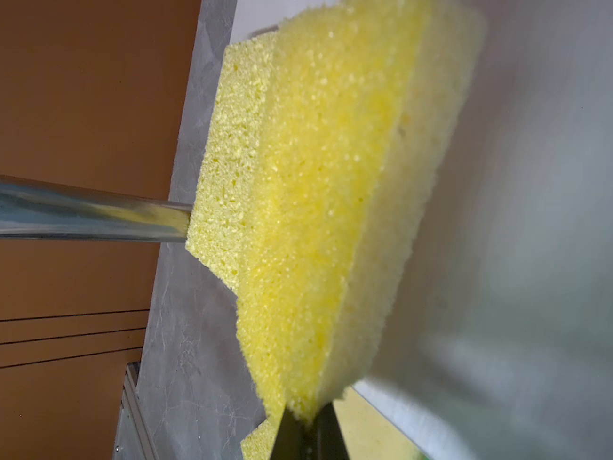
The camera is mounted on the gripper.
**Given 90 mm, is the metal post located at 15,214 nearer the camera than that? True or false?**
False

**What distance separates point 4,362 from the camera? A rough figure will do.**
Close to 483 mm.

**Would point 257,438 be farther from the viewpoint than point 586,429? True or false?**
True

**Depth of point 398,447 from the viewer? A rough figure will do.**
It's about 155 mm away.

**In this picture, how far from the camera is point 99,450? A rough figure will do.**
Point 99,450 sits about 623 mm away.

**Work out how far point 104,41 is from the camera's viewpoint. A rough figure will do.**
Around 431 mm.

